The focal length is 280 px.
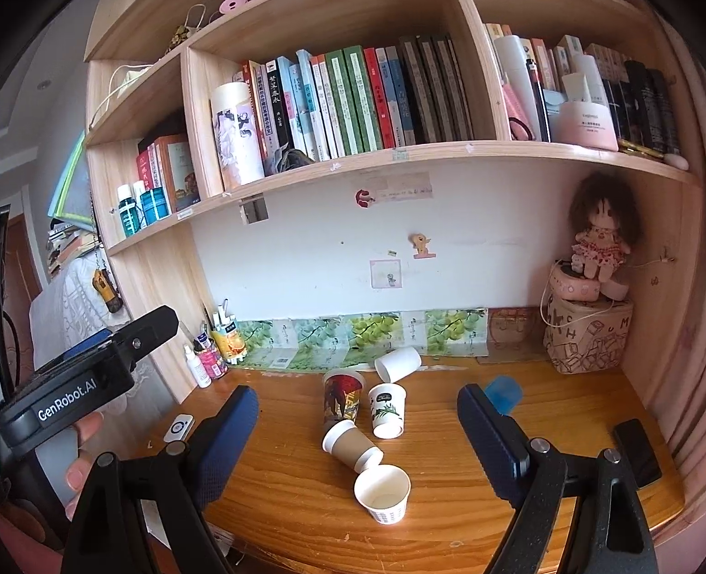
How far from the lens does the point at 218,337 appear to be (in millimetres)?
733

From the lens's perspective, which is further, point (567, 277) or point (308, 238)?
point (308, 238)

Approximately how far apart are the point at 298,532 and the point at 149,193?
71.8 centimetres

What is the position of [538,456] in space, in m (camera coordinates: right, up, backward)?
(0.055, -0.049, -0.058)

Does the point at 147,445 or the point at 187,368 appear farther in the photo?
the point at 187,368

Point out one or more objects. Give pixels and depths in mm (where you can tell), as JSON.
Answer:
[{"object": "brown cup", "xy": [352, 445], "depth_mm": 393}, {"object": "plain white cup", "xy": [398, 364], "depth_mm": 582}, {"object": "doll", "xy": [599, 247]}, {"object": "black phone", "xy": [638, 452]}, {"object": "patterned white cup", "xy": [382, 493], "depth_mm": 318}, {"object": "white panda cup", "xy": [387, 411], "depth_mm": 451}]

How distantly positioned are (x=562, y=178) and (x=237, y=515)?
0.907m

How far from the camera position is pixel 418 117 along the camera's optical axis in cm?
38.2

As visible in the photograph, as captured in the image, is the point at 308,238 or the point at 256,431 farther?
the point at 308,238

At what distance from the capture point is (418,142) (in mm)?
397

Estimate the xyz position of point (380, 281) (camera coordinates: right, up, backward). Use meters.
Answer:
(0.065, 0.014, -0.664)

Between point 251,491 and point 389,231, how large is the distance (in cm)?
59.3

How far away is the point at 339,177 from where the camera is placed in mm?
592

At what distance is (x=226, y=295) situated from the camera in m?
0.803

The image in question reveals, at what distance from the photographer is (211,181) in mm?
356

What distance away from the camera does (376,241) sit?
63.0 centimetres

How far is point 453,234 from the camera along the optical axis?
1.895 ft

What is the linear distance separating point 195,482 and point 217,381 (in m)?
0.772
